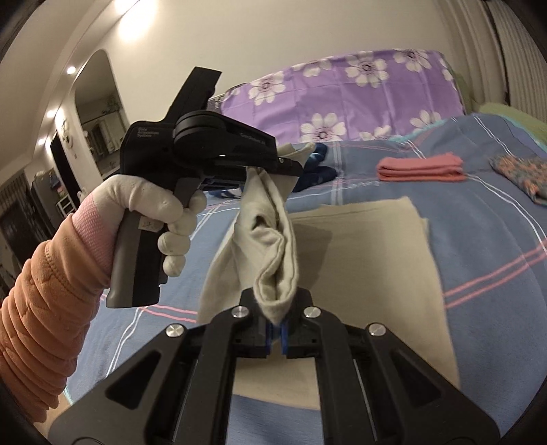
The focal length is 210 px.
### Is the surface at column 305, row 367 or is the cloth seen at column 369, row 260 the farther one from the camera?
The cloth seen at column 369, row 260

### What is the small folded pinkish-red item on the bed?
a folded cloth

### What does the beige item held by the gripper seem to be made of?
fabric

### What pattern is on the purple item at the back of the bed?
white flowers

